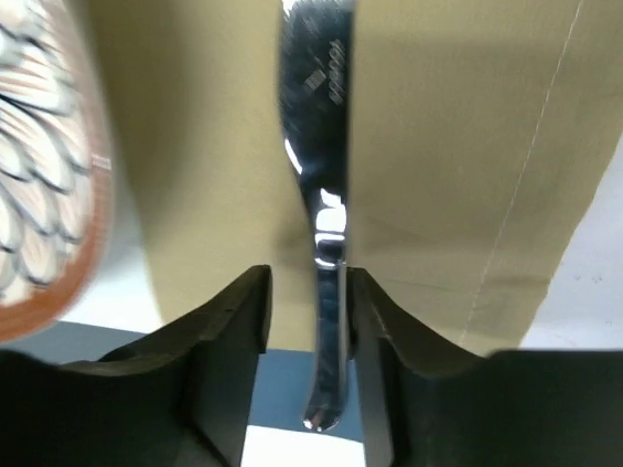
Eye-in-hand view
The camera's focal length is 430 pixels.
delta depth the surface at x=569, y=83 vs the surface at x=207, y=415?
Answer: 30 mm
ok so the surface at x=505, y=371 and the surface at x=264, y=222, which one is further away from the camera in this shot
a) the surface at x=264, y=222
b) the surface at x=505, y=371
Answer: a)
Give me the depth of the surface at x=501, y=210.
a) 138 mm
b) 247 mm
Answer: a)
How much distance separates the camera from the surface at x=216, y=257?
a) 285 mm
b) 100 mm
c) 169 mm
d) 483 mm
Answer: c)
